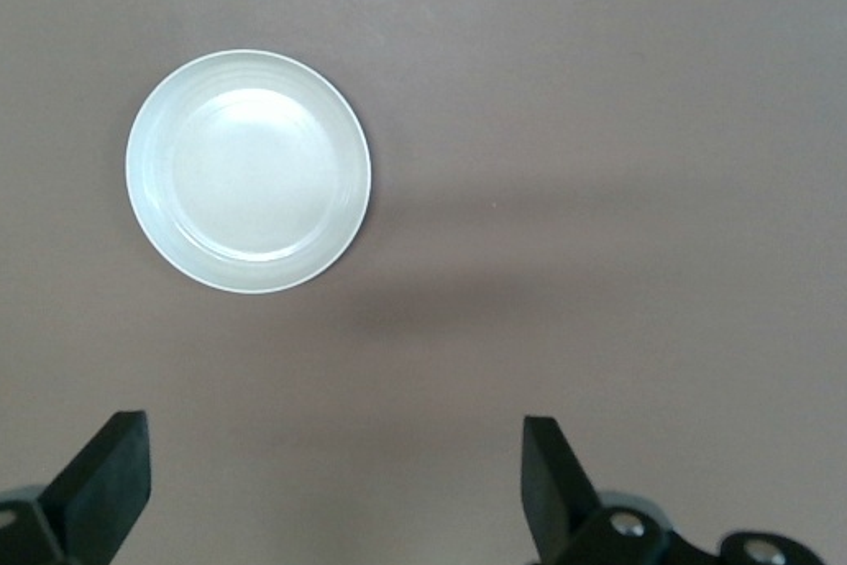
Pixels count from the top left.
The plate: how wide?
198 millimeters, roughly.

